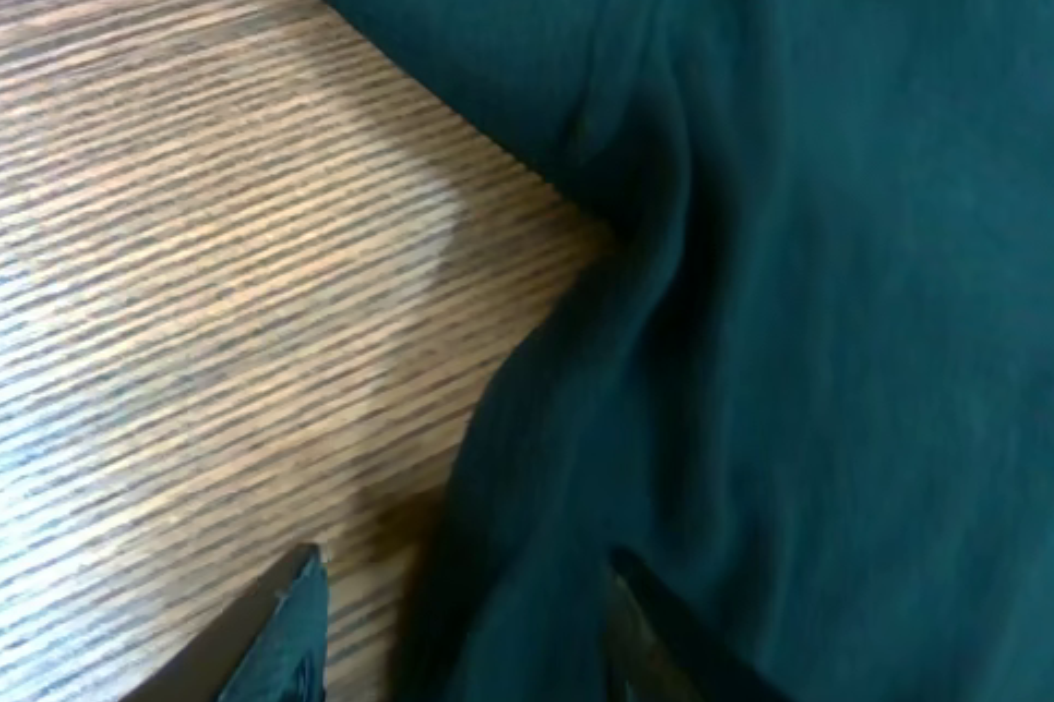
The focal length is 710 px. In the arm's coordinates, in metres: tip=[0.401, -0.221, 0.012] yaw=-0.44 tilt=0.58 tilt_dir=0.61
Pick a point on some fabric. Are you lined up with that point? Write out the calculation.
Fabric: pixel (828, 402)
Where the gripper would land: (419, 536)
Error right in the picture ≈ 0.086 m
Error up in the picture ≈ 0.022 m
Picture right, in the arm's axes = (cos(yaw), sin(yaw)) = (cos(-0.44), sin(-0.44)) = (0.905, -0.426)
Picture up, in the arm's axes = (-sin(yaw), cos(yaw)) = (0.426, 0.905)
Move = error right × picture right + error up × picture up = 0.086 × (0.905, -0.426) + 0.022 × (0.426, 0.905) = (0.087, -0.017) m
Goal = tip + move = (0.401, -0.221) + (0.087, -0.017) = (0.488, -0.238) m
Length of the move = √(0.087² + (-0.017)²) = 0.089 m
Lined up (within 0.02 m)? 0.089 ≥ 0.02, so no
